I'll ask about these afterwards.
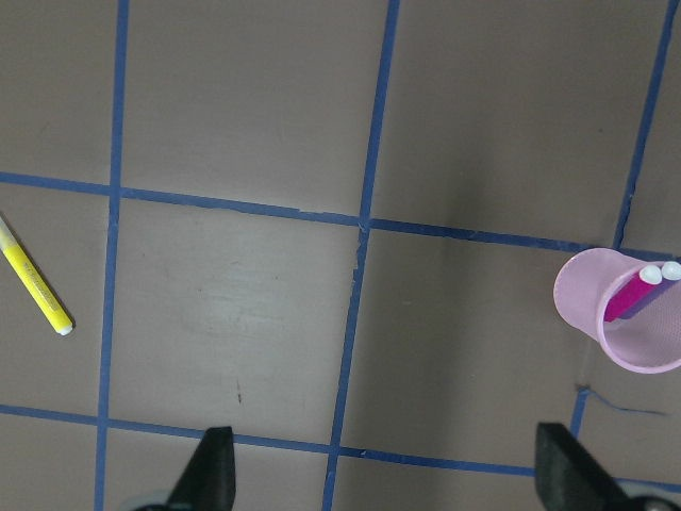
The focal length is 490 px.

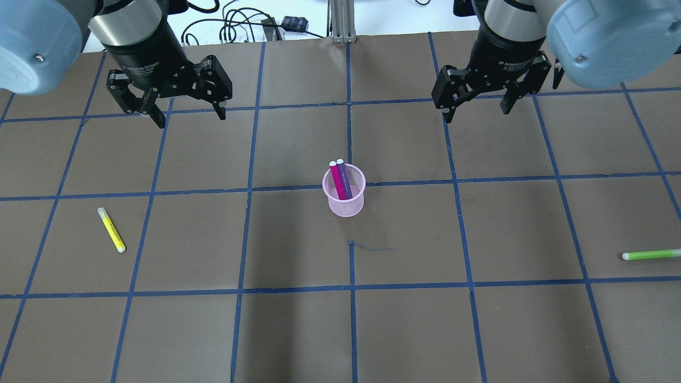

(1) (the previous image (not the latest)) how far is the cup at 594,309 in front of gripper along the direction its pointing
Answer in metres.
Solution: around 0.228 m
